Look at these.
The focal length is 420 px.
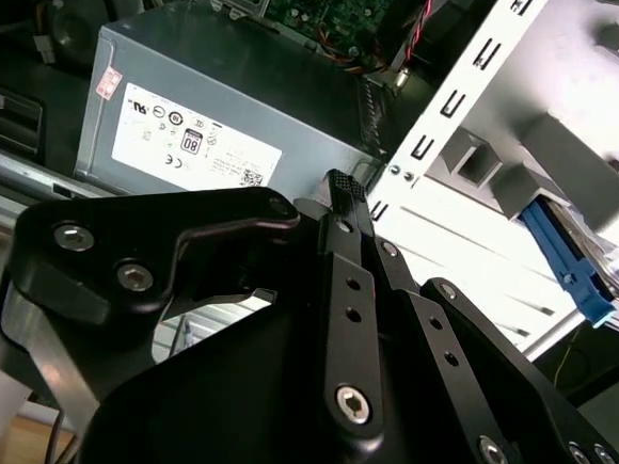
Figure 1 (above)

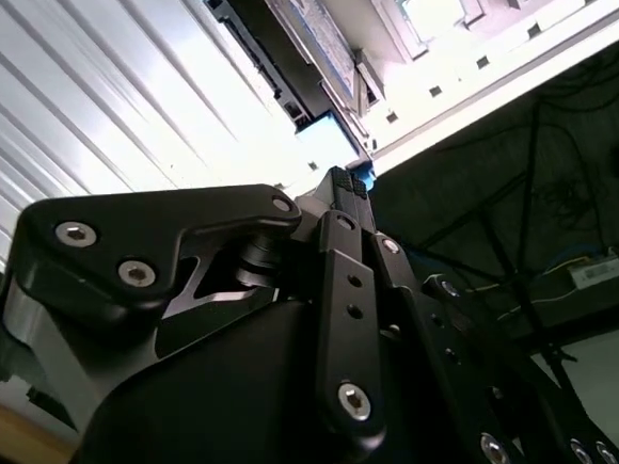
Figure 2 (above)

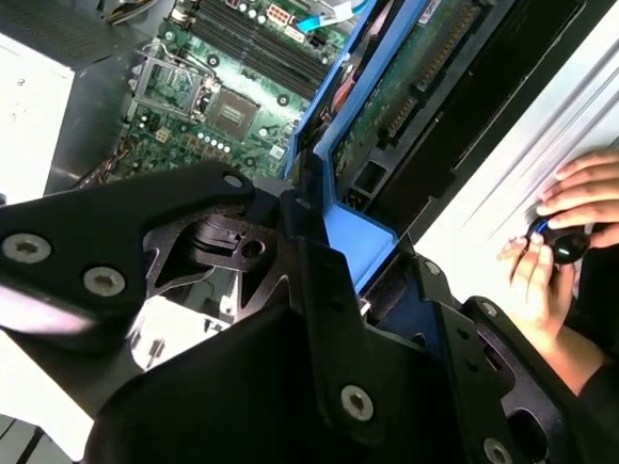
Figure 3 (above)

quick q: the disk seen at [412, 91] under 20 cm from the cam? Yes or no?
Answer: Yes
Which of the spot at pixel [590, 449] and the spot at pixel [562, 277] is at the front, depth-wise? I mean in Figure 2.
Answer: The spot at pixel [590, 449]
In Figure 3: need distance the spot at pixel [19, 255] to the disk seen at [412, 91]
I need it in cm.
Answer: 10.4 cm
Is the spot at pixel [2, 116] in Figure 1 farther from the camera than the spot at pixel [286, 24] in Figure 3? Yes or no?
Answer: No
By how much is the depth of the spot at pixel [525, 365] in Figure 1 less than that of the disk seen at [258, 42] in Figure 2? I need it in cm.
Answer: 8.0 cm
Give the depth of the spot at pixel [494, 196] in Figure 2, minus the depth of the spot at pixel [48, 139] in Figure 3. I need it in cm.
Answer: 99.4 cm
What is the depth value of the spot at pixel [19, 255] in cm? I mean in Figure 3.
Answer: 6.4 cm
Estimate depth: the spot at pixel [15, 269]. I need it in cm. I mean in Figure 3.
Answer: 6.2 cm
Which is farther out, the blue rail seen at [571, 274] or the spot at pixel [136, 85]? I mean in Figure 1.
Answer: The blue rail seen at [571, 274]
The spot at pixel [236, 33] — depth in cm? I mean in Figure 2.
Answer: 17.7 cm
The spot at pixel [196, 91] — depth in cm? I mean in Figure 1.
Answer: 19.2 cm
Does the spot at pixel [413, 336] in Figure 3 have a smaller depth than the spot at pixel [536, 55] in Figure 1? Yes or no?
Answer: Yes
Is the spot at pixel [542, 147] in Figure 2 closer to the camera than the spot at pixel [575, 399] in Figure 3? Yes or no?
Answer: No
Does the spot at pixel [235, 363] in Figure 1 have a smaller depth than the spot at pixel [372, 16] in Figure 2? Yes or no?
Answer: Yes
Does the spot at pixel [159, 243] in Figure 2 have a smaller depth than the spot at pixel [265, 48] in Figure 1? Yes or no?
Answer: Yes
